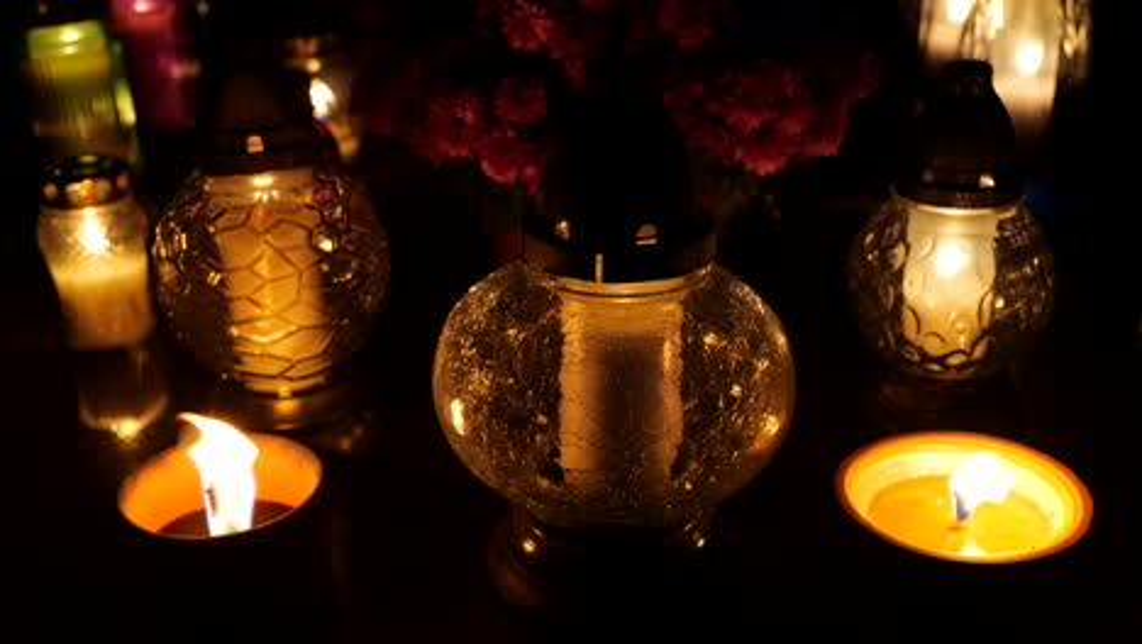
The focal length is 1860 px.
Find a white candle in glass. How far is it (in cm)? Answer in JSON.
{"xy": [621, 386], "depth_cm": 88.0}
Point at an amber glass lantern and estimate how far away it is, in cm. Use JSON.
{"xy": [608, 369], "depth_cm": 88.0}
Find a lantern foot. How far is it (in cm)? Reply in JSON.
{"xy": [606, 569], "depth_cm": 91.3}
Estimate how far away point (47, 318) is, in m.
1.24
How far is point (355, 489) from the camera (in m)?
1.03
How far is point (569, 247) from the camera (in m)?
0.86
